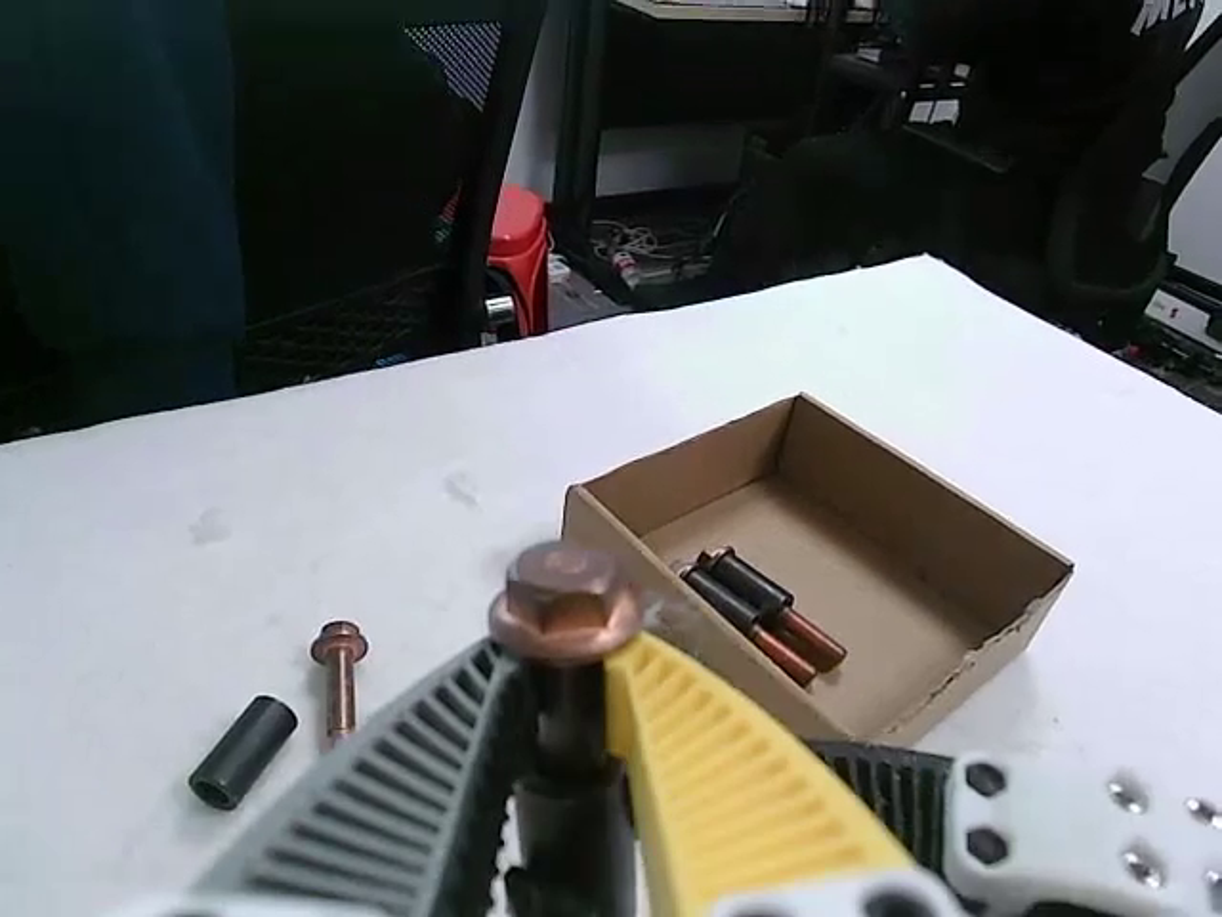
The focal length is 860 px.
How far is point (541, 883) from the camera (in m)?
0.130
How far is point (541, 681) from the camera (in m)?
0.118
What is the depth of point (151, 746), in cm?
36.2
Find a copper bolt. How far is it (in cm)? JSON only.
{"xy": [566, 610], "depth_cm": 11.5}
